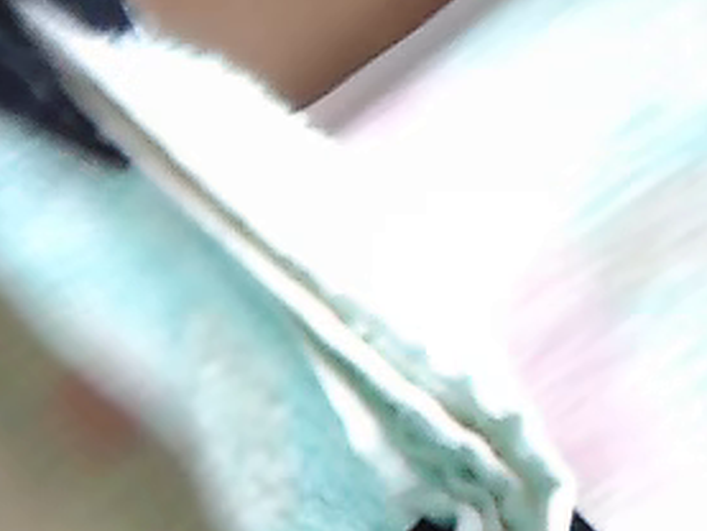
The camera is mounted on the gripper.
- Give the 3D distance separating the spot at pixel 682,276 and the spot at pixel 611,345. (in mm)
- 20 mm.
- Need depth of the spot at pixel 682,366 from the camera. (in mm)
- 219 mm.
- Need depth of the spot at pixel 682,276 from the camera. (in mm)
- 224 mm.
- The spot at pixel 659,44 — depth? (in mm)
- 235 mm.
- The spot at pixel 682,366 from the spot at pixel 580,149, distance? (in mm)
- 49 mm.
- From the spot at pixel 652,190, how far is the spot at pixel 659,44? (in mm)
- 31 mm.
